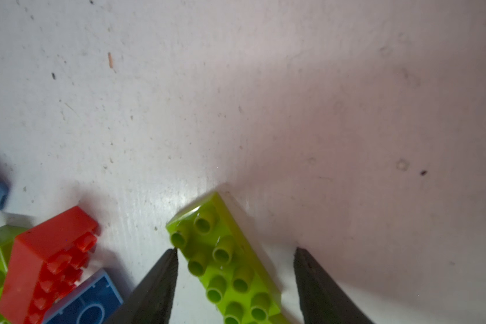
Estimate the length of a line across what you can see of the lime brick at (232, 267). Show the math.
Real size ≈ 3.1 cm
Edges: (203, 286), (256, 253)
Size in pixels = √((256 − 203)² + (286 − 253)²) = 62 px
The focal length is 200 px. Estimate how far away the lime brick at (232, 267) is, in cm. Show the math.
Depth = focal length × real size / size in pixels = 200 × 3.1 / 62 = 10.0 cm
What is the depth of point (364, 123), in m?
0.08
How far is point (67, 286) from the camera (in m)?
0.13
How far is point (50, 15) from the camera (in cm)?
10.2
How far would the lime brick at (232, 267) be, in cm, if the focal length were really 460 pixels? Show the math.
Depth = focal length × real size / size in pixels = 460 × 3.1 / 62 = 23.0 cm
